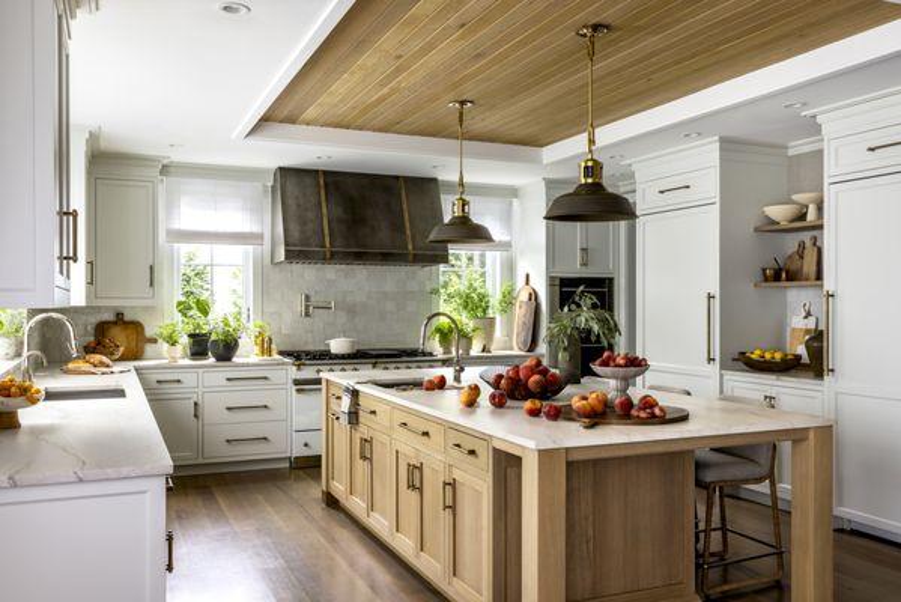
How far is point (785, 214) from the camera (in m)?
5.504
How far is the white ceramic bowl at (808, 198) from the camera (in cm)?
533.6
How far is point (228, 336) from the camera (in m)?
6.387
